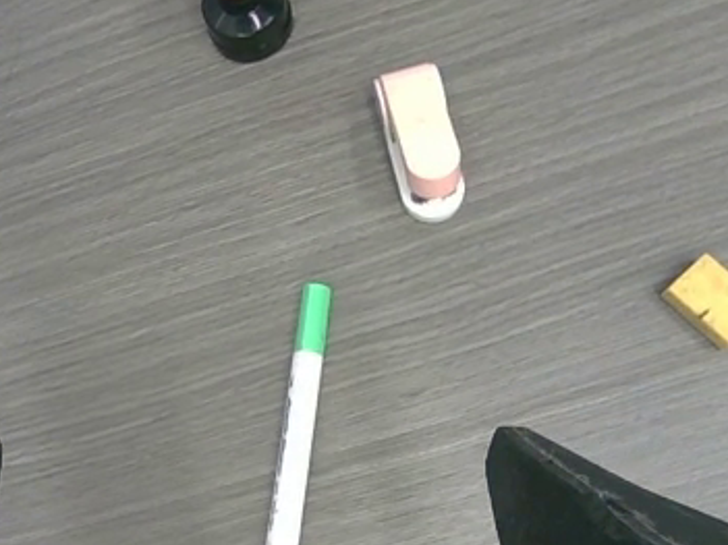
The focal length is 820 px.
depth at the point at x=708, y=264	34 cm
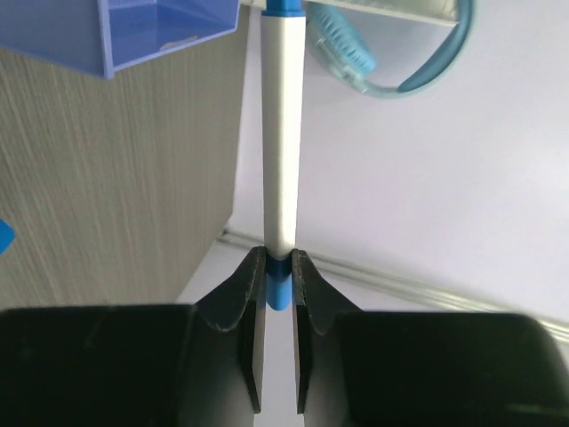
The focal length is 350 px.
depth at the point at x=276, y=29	10 cm
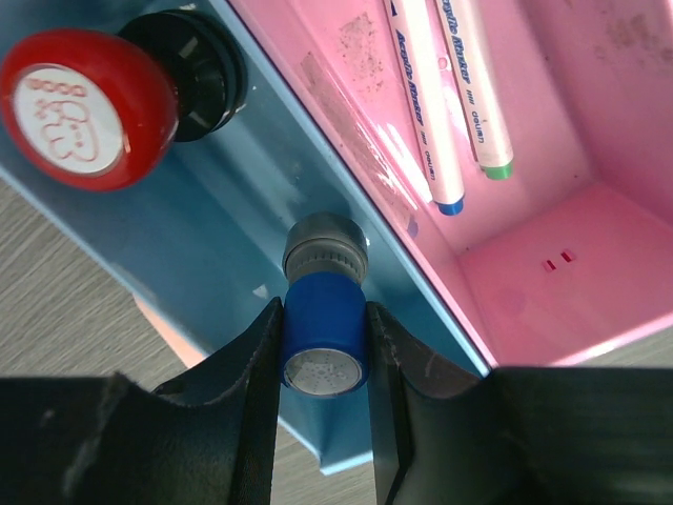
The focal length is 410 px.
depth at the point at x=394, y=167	17 cm
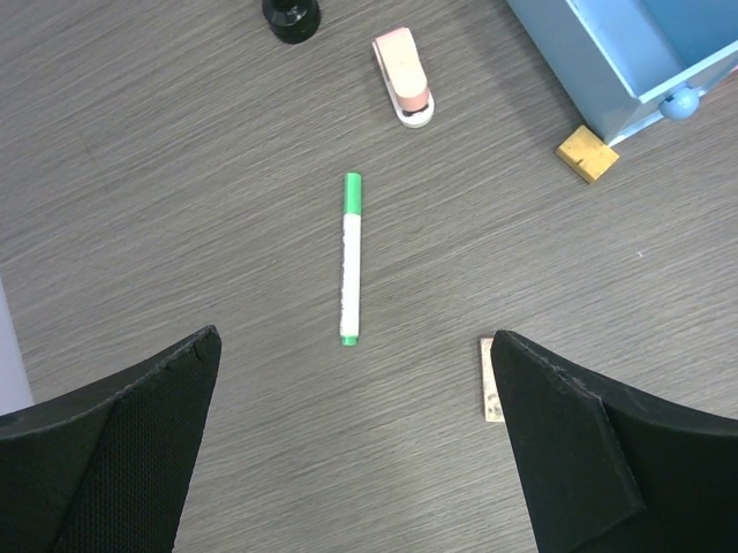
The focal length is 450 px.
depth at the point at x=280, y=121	35 cm
